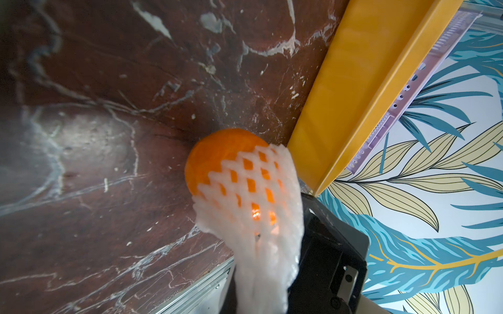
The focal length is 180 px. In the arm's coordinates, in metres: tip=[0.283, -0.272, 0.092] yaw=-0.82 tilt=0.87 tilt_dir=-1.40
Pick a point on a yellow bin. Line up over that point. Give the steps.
Yellow bin: pixel (388, 33)
Where the gripper would land: (179, 171)
Error right in the picture ≈ 0.169 m
Error up in the picture ≈ 0.055 m
Picture right, in the arm's axes = (cos(yaw), sin(yaw)) = (cos(-0.82), sin(-0.82)) = (0.682, -0.731)
Picture up, in the arm's axes = (-sin(yaw), cos(yaw)) = (0.731, 0.682)
Move = error right · picture right + error up · picture up = 0.169 · (0.682, -0.731) + 0.055 · (0.731, 0.682) = (0.155, -0.086) m
Target = tip + move = (0.283, -0.272) + (0.155, -0.086) = (0.438, -0.358) m
Length of the move = √(0.155² + (-0.086)²) = 0.177 m
Lined up to begin with (within 0.02 m)? 0.177 ≥ 0.02, so no
